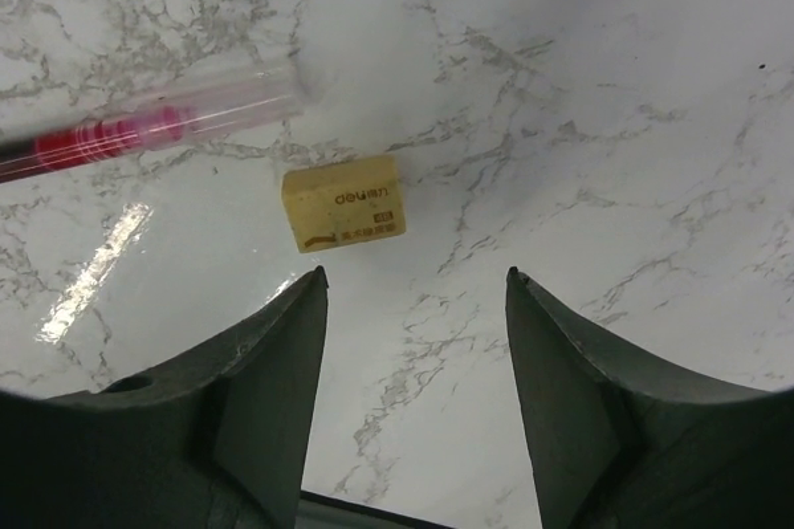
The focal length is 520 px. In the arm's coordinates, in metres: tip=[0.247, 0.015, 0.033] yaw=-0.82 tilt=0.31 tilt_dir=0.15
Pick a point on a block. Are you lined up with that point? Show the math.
Block: at (343, 203)
Where the gripper would land: (402, 232)
Offset right in the picture ≈ -0.018 m
Offset up in the picture ≈ 0.022 m
Picture right, in the arm's axes = (cos(yaw), sin(yaw)) = (cos(-0.82), sin(-0.82)) = (0.682, -0.731)
Picture up, in the arm's axes = (-sin(yaw), cos(yaw)) = (0.731, 0.682)
Move = offset right × picture right + offset up × picture up = -0.018 × (0.682, -0.731) + 0.022 × (0.731, 0.682) = (0.004, 0.028) m
New position = tip + move = (0.247, 0.015) + (0.004, 0.028) = (0.251, 0.043) m
Distance to move = √(0.004² + 0.028²) = 0.028 m
Lined up (within 0.02 m)? 0.028 ≥ 0.02, so no
